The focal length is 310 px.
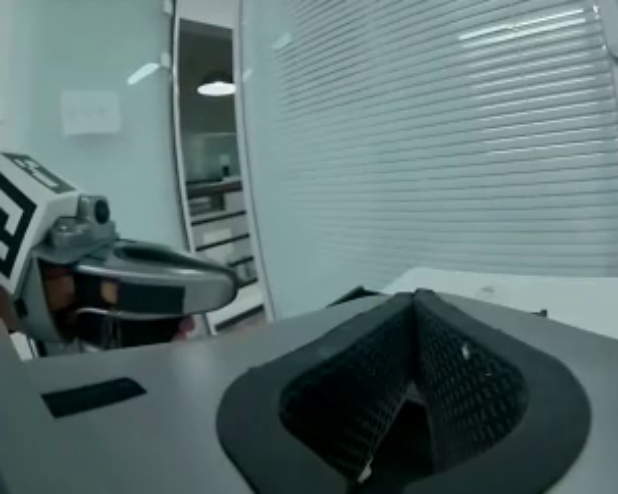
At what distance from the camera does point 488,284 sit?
492mm

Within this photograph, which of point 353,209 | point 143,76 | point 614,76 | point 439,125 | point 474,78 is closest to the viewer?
point 614,76

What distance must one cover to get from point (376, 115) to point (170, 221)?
146.1cm

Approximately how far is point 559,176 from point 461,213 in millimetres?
196

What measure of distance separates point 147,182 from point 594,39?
1.898m

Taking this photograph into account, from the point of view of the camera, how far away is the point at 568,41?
0.929 ft

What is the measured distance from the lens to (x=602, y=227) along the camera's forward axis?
346 millimetres

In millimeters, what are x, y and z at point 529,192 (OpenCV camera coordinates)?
(358, -69, 422)

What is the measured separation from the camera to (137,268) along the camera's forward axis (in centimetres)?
21.0

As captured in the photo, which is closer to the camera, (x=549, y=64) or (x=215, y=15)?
(x=549, y=64)

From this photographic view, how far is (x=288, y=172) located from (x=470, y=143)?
1.865 feet

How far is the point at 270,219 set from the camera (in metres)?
1.066

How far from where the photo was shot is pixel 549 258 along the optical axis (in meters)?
0.429

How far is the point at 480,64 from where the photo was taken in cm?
40.9

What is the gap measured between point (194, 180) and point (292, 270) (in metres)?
1.187

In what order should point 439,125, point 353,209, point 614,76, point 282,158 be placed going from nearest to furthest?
point 614,76, point 439,125, point 353,209, point 282,158

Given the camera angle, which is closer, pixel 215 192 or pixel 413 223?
pixel 413 223

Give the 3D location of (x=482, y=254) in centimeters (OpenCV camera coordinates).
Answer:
(31.3, 3.0, 52.6)

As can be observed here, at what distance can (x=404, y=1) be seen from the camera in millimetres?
477

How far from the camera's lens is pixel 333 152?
0.756m

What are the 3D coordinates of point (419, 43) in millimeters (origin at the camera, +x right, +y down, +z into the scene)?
(200, -392, 486)

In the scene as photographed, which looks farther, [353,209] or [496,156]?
[353,209]

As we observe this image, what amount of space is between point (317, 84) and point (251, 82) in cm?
35.3
